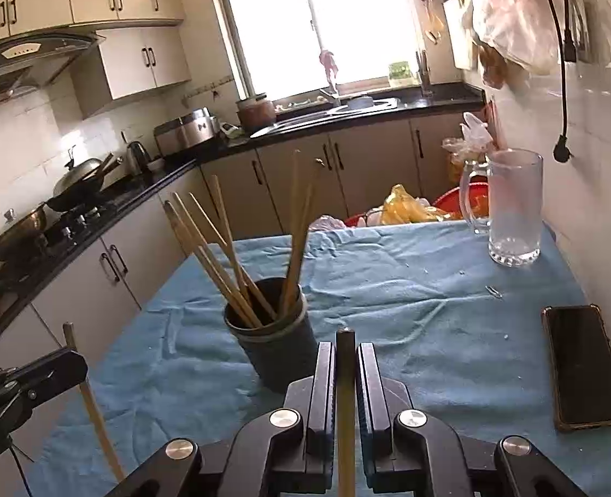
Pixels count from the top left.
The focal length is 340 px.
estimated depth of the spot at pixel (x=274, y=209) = 1728 mm.
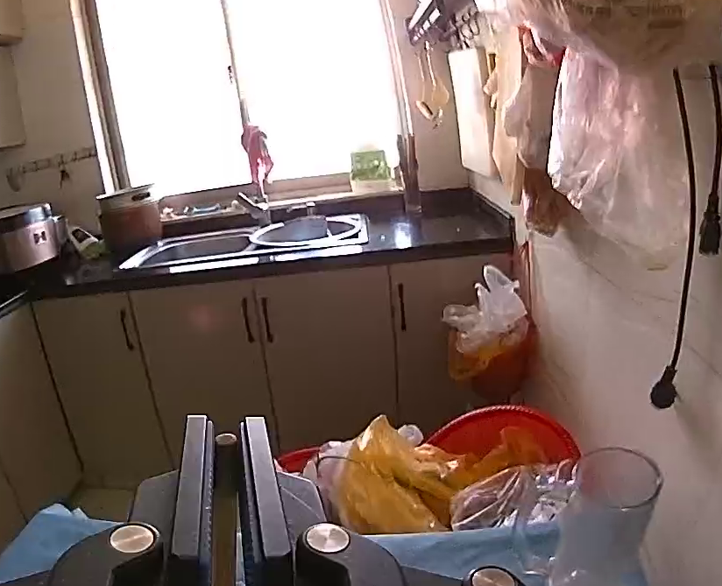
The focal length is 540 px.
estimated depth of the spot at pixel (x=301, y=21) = 1784 mm.
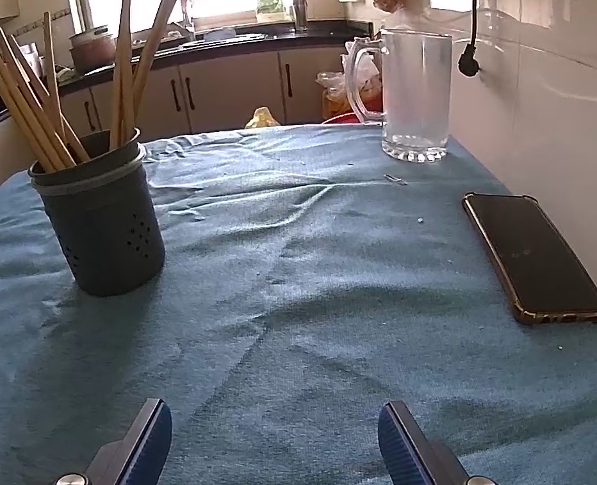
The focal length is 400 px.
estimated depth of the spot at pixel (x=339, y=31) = 1405 mm.
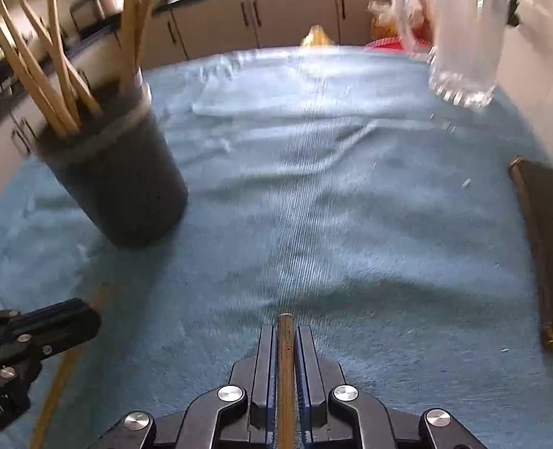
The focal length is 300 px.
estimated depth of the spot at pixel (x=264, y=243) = 184 mm.
